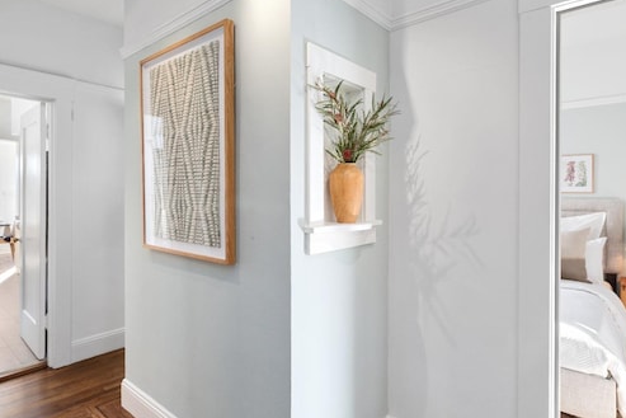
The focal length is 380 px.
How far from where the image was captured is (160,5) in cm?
204

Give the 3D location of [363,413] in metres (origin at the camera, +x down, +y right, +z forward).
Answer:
(0.98, 0.24, 1.81)

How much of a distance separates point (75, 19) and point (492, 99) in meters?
3.10

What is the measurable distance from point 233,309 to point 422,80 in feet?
4.59

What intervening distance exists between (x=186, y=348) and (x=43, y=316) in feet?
5.93

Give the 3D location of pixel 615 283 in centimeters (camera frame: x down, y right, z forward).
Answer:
(38, 151, 199)

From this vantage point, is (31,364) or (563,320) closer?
(563,320)

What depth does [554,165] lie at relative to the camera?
159 centimetres

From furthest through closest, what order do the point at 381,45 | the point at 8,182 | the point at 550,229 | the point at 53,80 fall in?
the point at 8,182 > the point at 53,80 > the point at 381,45 > the point at 550,229

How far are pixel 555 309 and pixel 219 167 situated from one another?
1.52 metres

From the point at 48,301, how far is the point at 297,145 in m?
2.61

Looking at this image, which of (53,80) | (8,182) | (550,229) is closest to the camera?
(550,229)

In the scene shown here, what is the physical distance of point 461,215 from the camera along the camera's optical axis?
1.79 meters

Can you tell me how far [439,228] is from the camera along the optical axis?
6.08 ft

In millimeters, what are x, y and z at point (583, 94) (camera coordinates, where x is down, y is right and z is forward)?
(-524, 1243, 1859)

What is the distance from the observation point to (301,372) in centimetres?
148

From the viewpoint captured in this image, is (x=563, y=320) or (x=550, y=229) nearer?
(x=550, y=229)

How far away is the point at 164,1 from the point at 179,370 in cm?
191

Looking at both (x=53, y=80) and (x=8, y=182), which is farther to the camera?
(x=8, y=182)

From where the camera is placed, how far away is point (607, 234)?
200cm

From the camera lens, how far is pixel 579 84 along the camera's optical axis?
185 cm

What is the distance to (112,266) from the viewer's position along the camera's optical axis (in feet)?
10.5

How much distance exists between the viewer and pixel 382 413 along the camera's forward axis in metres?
1.95
